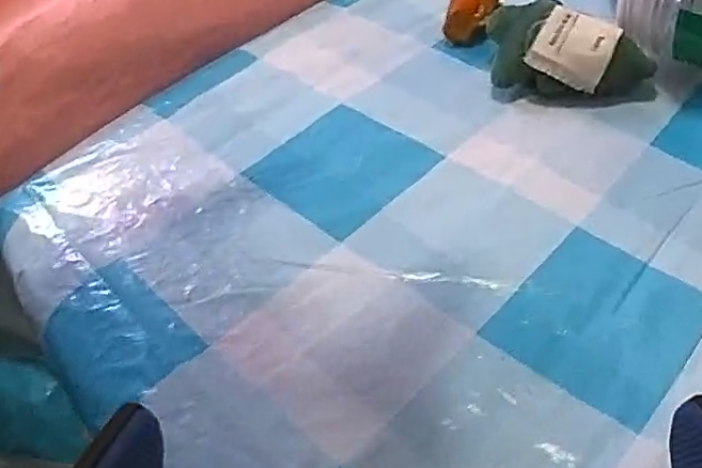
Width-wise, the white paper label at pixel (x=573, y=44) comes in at 3.1cm.
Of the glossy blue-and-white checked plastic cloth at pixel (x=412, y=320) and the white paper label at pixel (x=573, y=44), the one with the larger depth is the white paper label.
